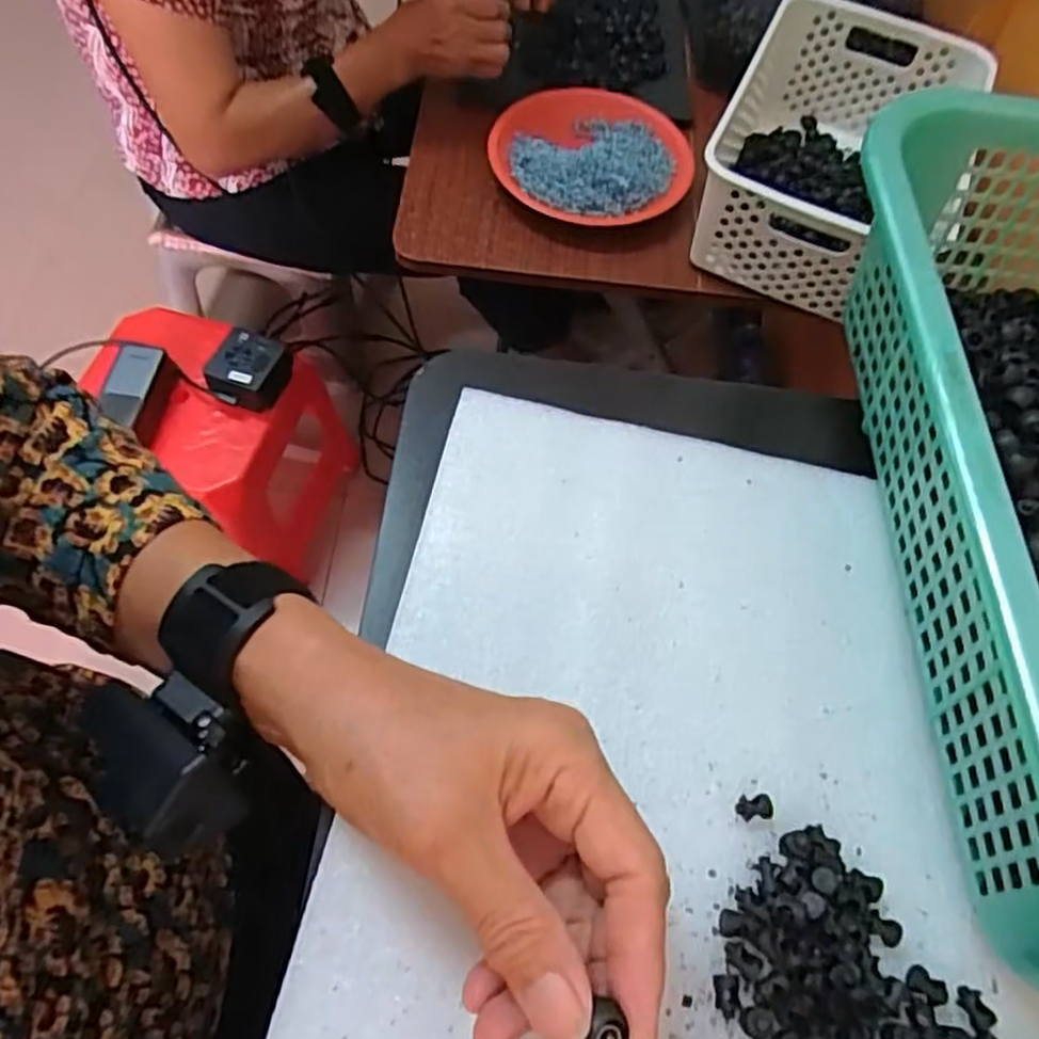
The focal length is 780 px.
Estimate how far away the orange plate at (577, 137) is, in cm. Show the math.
Edge pixels: (488, 138), (694, 179)
Physical span ≈ 20.3 cm
Apparent span = sqrt((694 - 488)^2 + (179 - 138)^2) = 210 px
Distance = focal length * physical span / apparent span = 780 * 20.3 / 210 = 75.4 cm
